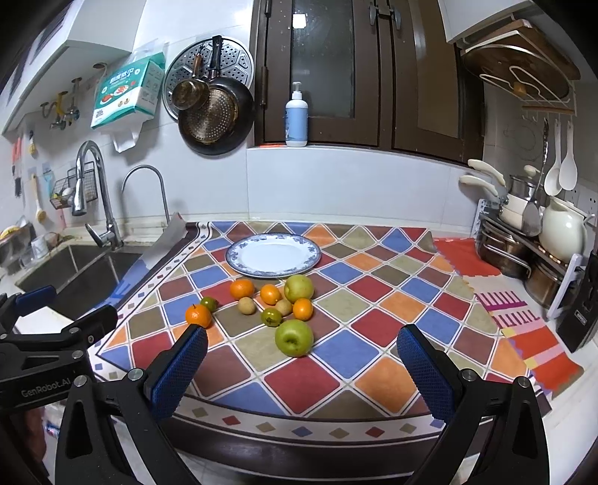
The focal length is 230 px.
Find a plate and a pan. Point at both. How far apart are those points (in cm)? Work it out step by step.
Plate: at (275, 254), depth ≈ 53.9 cm
Pan: at (215, 127), depth ≈ 49.1 cm
Difference in the image plane ≈ 36.5 cm
Depth difference = 53.9 - 49.1 = 4.8 cm
Total distance = sqrt(difference in the image plane^2 + depth difference^2) = sqrt(36.5^2 + 4.8^2) = 36.8 cm
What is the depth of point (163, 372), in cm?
6.7
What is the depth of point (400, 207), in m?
0.613
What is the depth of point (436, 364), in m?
0.072
